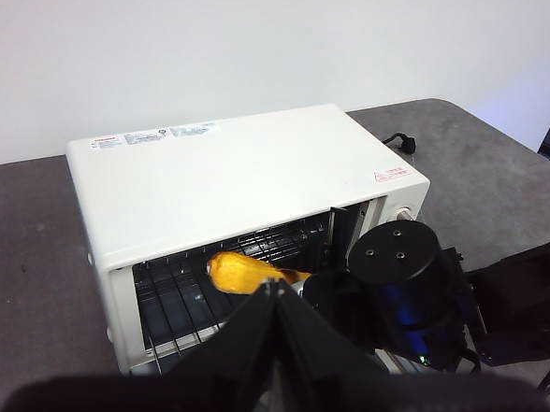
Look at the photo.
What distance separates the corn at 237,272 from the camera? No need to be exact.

That's 45 centimeters.

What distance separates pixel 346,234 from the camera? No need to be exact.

That's 52 centimeters.

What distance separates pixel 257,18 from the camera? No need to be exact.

That's 78 centimeters.

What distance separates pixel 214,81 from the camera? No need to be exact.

That's 82 centimeters.

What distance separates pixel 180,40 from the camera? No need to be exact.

That's 75 centimeters.

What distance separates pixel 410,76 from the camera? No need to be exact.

That's 104 centimeters.

